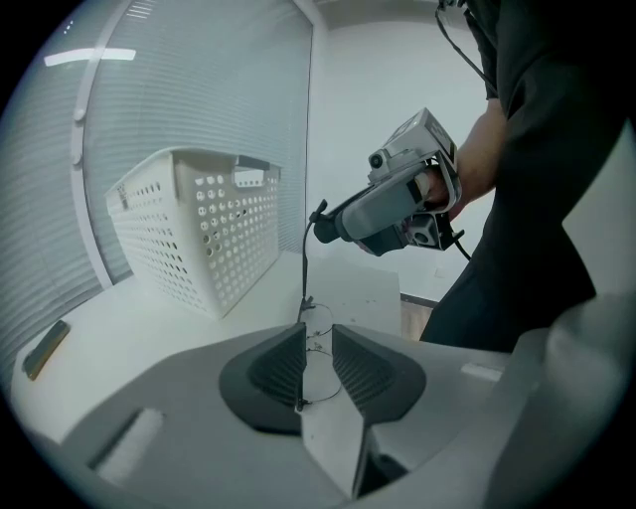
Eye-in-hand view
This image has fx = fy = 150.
Input: Depth estimate for the spot at pixel (445, 181), please.
Output: roughly 0.11 m
Input: Depth estimate for the spot at pixel (345, 177), please.
Output: roughly 0.90 m
Input: Depth estimate for the spot at pixel (267, 316), please.
Output: roughly 0.21 m
Input: Depth estimate for the spot at pixel (345, 231), please.
Output: roughly 0.11 m
Input: Depth estimate for the spot at pixel (256, 140), please.
Output: roughly 0.55 m
Input: Depth estimate for the spot at pixel (332, 231), please.
Output: roughly 0.15 m
